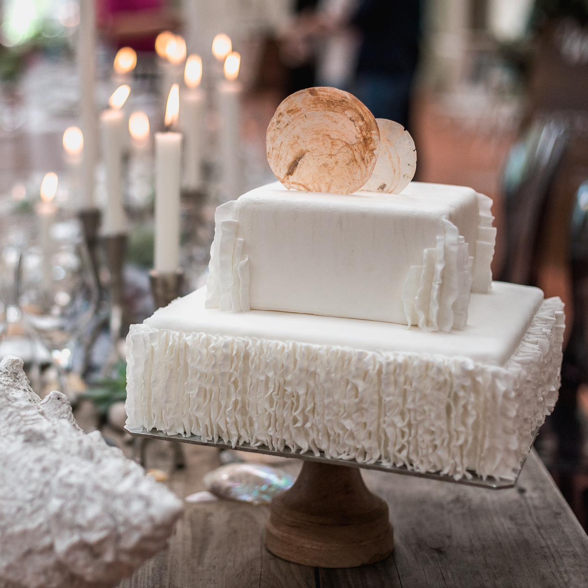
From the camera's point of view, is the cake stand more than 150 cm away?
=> No.
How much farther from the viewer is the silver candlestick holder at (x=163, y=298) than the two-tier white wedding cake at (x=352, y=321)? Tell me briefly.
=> 20 cm.
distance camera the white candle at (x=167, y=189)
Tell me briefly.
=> The camera is 119 cm from the white candle at (x=167, y=189).
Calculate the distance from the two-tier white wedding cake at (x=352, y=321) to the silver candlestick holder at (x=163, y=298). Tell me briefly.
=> About 25 cm.
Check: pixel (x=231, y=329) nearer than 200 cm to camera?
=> Yes.
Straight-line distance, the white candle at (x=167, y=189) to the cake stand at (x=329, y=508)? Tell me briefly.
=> About 33 cm.
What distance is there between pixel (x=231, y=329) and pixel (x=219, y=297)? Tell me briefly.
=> My estimate is 5 cm.
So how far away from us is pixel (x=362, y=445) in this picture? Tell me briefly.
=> Its depth is about 96 cm.
